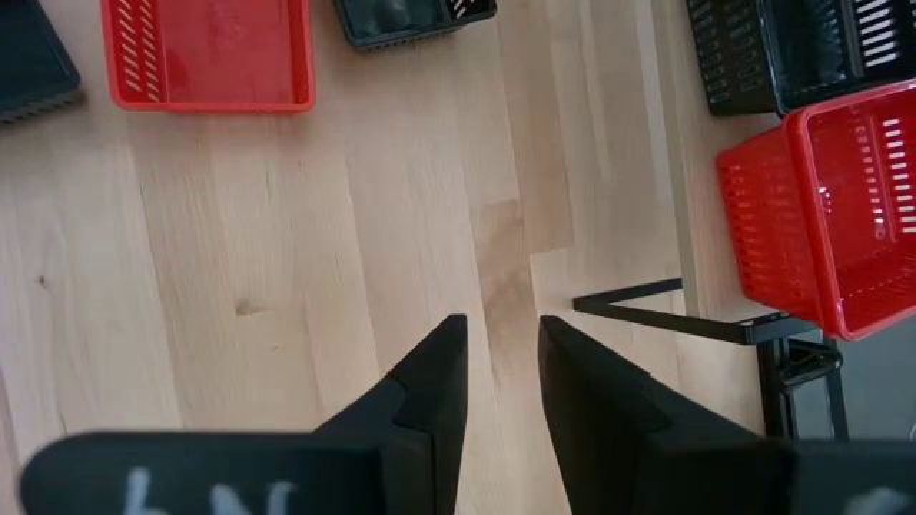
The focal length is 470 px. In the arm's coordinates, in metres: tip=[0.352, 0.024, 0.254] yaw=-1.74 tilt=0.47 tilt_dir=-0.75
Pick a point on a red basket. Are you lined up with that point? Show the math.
Red basket: pixel (848, 136)
Going straight down, the gripper lands at: (380, 291)
Gap right in the picture ~ 0.290 m
Gap up in the picture ~ 0.104 m
Picture right, in the arm's axes = (cos(yaw), sin(yaw)) = (cos(-1.74), sin(-1.74)) = (-0.168, -0.986)
Picture up, in the arm's axes = (-sin(yaw), cos(yaw)) = (0.986, -0.168)
Move = gap right * picture right + gap up * picture up = 0.290 * (-0.168, -0.986) + 0.104 * (0.986, -0.168) = (0.054, -0.303) m
New position = tip + move = (0.352, 0.024) + (0.054, -0.303) = (0.406, -0.279) m
Distance to move = sqrt(0.054**2 + (-0.303)**2) = 0.308 m
Lined up (within 0.02 m)? 0.308 >= 0.02, so no
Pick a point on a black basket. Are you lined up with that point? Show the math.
Black basket: pixel (770, 70)
Going straight down, the gripper lands at: (380, 291)
Gap right in the picture ~ 0.179 m
Gap up in the picture ~ 0.119 m
Picture right, in the arm's axes = (cos(yaw), sin(yaw)) = (cos(-1.74), sin(-1.74)) = (-0.168, -0.986)
Picture up, in the arm's axes = (-sin(yaw), cos(yaw)) = (0.986, -0.168)
Move = gap right * picture right + gap up * picture up = 0.179 * (-0.168, -0.986) + 0.119 * (0.986, -0.168) = (0.087, -0.196) m
New position = tip + move = (0.352, 0.024) + (0.087, -0.196) = (0.439, -0.172) m
Distance to move = sqrt(0.087**2 + (-0.196)**2) = 0.214 m
Lined up (within 0.02 m)? 0.214 >= 0.02, so no
